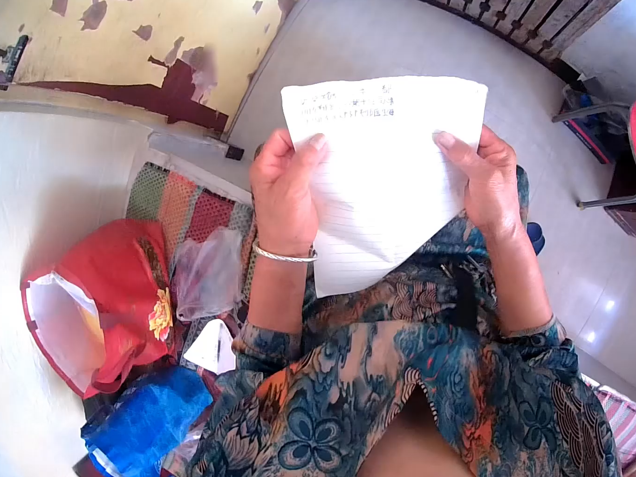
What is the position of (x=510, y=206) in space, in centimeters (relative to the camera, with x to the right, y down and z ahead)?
(17.6, -3.3, 21.9)

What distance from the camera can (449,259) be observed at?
445 mm

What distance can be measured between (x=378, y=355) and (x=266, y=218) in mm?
160

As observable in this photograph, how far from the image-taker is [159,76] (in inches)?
25.36

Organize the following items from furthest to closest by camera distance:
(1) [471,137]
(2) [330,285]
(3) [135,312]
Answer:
(3) [135,312] → (2) [330,285] → (1) [471,137]

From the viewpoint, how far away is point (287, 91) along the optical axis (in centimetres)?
20.6

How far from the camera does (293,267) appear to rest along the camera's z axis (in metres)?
0.28

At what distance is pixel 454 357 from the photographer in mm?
217

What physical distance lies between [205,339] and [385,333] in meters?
0.49

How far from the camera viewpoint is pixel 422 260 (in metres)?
0.44

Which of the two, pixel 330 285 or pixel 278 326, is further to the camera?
pixel 330 285

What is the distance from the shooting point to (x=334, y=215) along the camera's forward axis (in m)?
0.29

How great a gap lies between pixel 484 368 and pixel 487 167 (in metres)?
0.18

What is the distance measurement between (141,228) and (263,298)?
17.71 inches

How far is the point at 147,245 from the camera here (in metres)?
0.55

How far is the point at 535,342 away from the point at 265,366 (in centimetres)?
31.1

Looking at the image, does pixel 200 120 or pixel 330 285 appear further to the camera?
pixel 200 120

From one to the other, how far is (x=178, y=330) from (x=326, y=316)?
1.545 ft

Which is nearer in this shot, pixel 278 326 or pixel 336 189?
pixel 336 189

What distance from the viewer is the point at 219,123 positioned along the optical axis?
3.445 feet

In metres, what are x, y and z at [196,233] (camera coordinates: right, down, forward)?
(-0.271, -0.013, 0.599)

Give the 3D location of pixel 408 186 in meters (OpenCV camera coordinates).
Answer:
(0.087, -0.051, 0.264)

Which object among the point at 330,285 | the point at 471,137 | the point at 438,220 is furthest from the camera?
the point at 330,285
